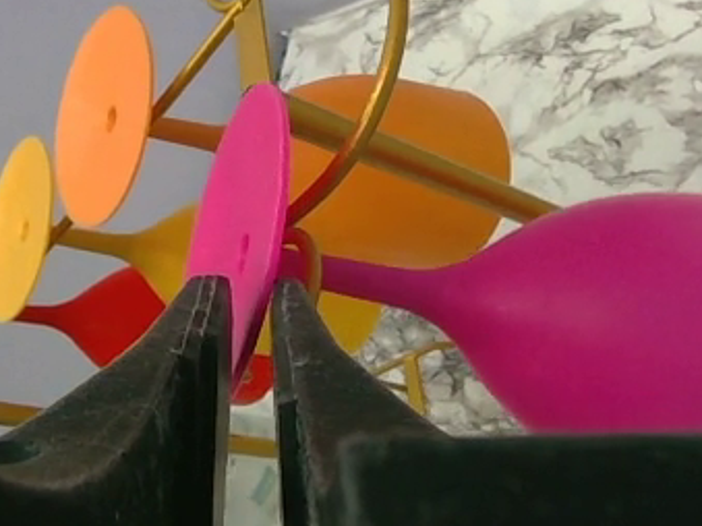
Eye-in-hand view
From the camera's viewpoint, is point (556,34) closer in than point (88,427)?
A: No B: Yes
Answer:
A
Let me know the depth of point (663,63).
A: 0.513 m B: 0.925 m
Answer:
A
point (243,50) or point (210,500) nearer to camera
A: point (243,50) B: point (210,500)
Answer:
B
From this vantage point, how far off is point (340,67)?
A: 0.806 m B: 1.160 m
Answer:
A
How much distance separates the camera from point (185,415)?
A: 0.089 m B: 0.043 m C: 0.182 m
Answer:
A
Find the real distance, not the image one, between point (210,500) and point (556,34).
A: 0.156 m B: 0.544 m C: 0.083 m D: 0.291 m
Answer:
B
